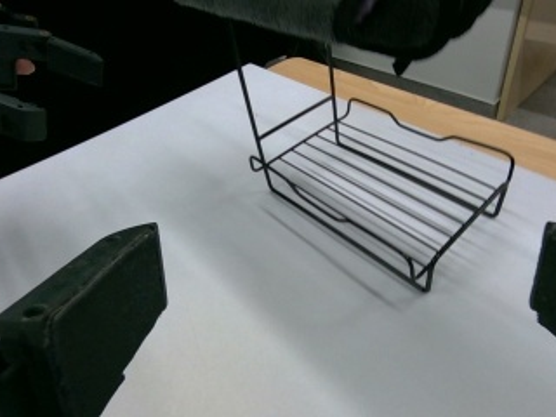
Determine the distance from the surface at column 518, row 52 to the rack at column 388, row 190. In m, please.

Roughly 1.245 m.

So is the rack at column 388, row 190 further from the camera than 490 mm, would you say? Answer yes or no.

No.

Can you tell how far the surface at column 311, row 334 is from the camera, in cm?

Roughly 28.2 cm.

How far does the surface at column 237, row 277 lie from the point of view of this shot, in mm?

Roughly 335 mm.

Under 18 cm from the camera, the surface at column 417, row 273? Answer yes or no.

No.

